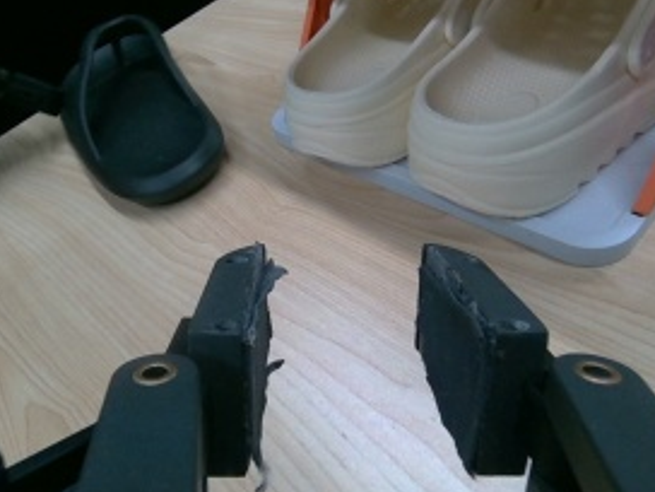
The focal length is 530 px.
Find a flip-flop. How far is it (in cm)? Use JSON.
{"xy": [143, 126], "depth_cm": 39.9}
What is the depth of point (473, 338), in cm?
7.8
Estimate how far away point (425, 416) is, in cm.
21.3
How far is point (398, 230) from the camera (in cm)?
28.6
